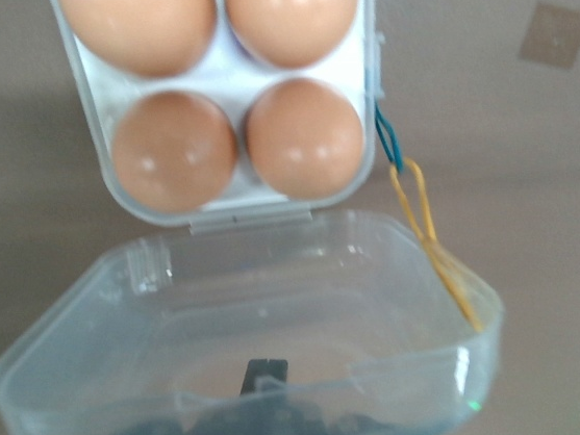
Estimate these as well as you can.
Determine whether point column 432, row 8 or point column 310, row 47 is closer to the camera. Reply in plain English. Looks like point column 310, row 47.
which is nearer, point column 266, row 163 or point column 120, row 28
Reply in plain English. Point column 120, row 28, by the look of it.
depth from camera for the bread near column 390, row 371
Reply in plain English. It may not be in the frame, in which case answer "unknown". unknown
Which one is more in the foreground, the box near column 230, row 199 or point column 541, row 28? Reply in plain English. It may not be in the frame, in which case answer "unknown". I'd say the box near column 230, row 199.
